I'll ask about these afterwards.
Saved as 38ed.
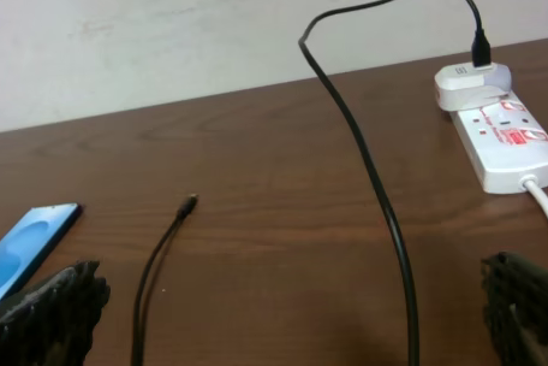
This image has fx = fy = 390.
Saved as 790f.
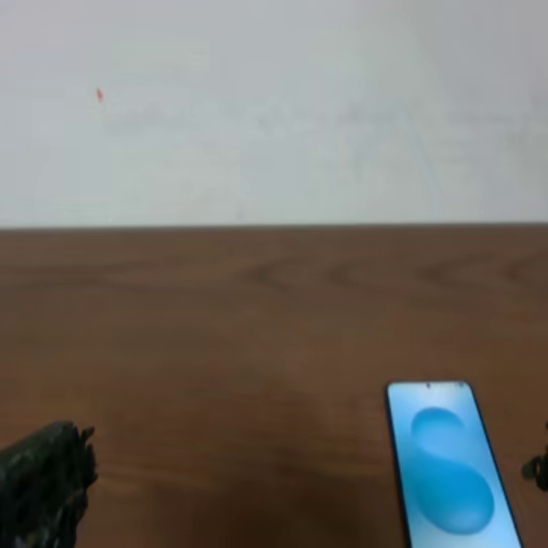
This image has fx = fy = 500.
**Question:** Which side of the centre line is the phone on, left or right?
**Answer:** right

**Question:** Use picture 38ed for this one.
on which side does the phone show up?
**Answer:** left

